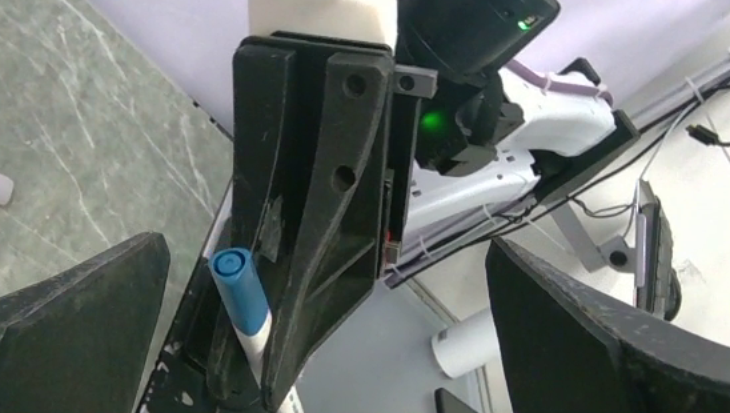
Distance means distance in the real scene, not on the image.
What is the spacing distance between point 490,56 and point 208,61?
537 millimetres

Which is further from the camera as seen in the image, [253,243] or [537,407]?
[253,243]

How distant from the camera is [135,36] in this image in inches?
26.92

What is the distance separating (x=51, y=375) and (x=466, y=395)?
2.791 feet

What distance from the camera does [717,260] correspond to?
3.576ft

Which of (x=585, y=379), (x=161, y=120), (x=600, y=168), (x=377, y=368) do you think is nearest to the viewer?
(x=585, y=379)

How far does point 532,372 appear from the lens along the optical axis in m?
0.12

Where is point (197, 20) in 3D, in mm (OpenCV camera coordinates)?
(-209, -232, 702)

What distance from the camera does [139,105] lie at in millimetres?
607

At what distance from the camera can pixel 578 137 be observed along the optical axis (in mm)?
497

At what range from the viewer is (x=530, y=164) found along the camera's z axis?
541 mm

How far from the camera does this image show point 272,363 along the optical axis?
187mm

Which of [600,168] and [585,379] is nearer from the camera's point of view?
[585,379]

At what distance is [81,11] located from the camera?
61.1cm

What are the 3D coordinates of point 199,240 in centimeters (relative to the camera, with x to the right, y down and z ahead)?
(-16.5, 3.3, 56.9)

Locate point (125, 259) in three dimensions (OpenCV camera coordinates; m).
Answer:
(-0.052, 0.011, 0.124)

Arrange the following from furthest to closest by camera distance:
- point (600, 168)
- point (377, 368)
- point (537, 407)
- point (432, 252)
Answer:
point (432, 252) > point (377, 368) > point (600, 168) > point (537, 407)

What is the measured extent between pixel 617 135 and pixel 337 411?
1.269 feet

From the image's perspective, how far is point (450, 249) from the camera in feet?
2.76

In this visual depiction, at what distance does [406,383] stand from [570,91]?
44.6cm

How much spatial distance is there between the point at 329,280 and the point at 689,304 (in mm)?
1127

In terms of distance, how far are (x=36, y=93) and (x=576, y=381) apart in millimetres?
529
